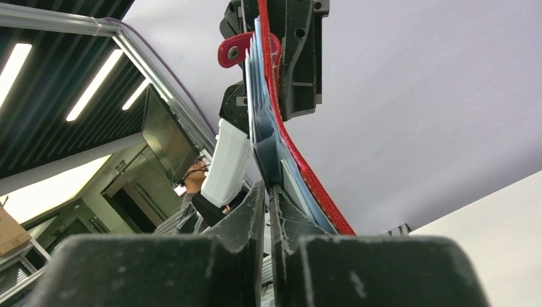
Input: Depth comparison between the spot at pixel (x=330, y=76) and the spot at pixel (x=166, y=159): which is farther?
Output: spot at pixel (x=166, y=159)
Input: Depth comparison between the spot at pixel (x=35, y=43) and the spot at pixel (x=218, y=25): which is farther?
Output: spot at pixel (x=35, y=43)
Input: Depth comparison between the spot at pixel (x=464, y=136) and the spot at pixel (x=63, y=196): which is farther?
Output: spot at pixel (x=63, y=196)
